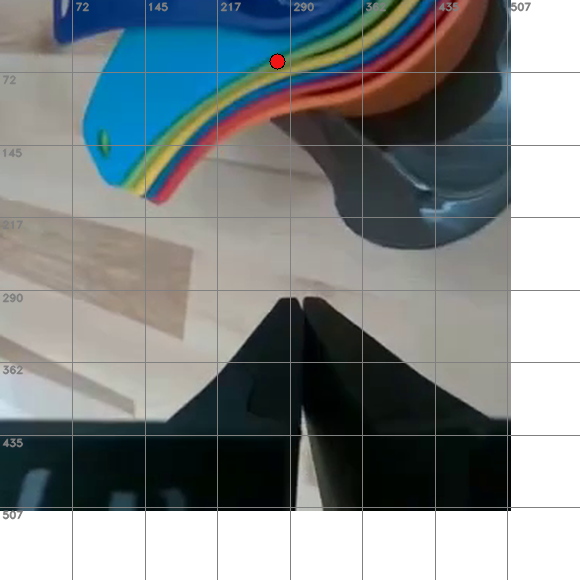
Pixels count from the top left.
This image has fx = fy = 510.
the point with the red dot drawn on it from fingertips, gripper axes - 0 cm to the left; 5 cm up; 5 cm forward.
